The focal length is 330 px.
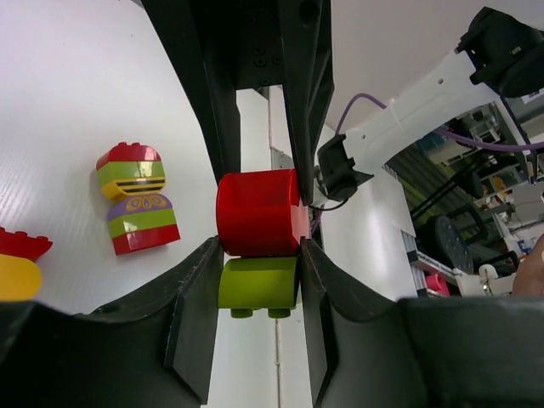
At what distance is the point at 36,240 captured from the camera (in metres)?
0.284

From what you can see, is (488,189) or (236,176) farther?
(488,189)

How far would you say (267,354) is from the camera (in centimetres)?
44.5

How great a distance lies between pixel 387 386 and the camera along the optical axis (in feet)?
0.144

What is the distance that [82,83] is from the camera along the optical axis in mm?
415

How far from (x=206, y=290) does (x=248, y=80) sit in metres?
0.132

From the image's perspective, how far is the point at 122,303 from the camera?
78 millimetres

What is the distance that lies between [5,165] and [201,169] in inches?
9.30

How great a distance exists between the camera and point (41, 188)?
33.1 cm

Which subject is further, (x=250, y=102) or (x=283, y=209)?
(x=250, y=102)

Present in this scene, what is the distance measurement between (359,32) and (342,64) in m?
0.075

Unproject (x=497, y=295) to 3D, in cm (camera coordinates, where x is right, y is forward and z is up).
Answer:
(66.9, 99.3, -27.4)

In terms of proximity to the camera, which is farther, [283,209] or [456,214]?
[456,214]

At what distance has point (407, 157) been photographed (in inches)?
166.86

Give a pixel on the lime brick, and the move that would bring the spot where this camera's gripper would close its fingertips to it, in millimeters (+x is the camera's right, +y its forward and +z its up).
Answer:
(257, 286), offset (0, -18, -14)

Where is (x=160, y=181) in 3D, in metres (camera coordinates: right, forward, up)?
(-0.133, 0.385, 0.026)

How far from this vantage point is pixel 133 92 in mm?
466

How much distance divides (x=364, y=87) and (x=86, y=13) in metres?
0.574
